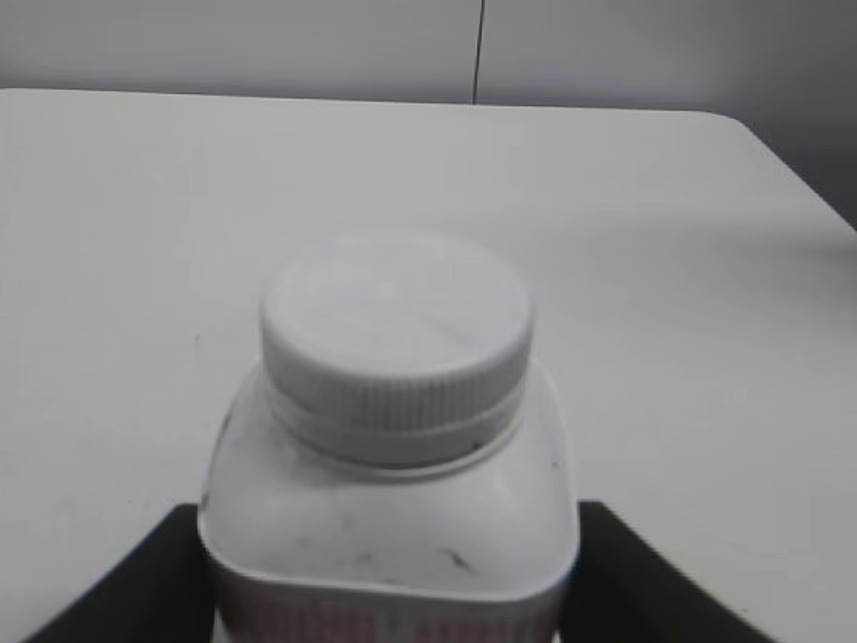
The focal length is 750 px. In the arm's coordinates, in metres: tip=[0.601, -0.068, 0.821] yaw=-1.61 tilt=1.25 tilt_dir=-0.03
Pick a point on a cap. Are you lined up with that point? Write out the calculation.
Cap: at (397, 342)
Where the gripper would land if it went straight down: (385, 537)
Gap right in the picture: about 0.002 m
Gap up in the picture: about -0.001 m
Picture right, in the arm's axes = (cos(yaw), sin(yaw)) = (cos(-1.61), sin(-1.61)) = (-0.039, -0.999)
Picture up, in the arm's axes = (-sin(yaw), cos(yaw)) = (0.999, -0.039)
Move = gap right * picture right + gap up * picture up = 0.002 * (-0.039, -0.999) + (-0.001) * (0.999, -0.039) = (-0.001, -0.002) m
New position = tip + move = (0.601, -0.068) + (-0.001, -0.002) = (0.600, -0.070) m
Length of the move = sqrt((-0.001)^2 + (-0.002)^2) = 0.002 m
Lined up (within 0.02 m)? 0.002 < 0.02, so yes
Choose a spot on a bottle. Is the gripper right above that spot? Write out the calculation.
Bottle: at (386, 525)
Where the gripper would land if it went straight down: (385, 537)
Gap right in the picture: about 0.001 m
Gap up in the picture: about -0.013 m
Picture right, in the arm's axes = (cos(yaw), sin(yaw)) = (cos(-1.61), sin(-1.61)) = (-0.039, -0.999)
Picture up, in the arm's axes = (-sin(yaw), cos(yaw)) = (0.999, -0.039)
Move = gap right * picture right + gap up * picture up = 0.001 * (-0.039, -0.999) + (-0.013) * (0.999, -0.039) = (-0.013, 0.000) m
New position = tip + move = (0.601, -0.068) + (-0.013, 0.000) = (0.588, -0.068) m
Length of the move = sqrt((-0.013)^2 + 0.000^2) = 0.013 m
Lined up (within 0.02 m)? 0.013 < 0.02, so yes
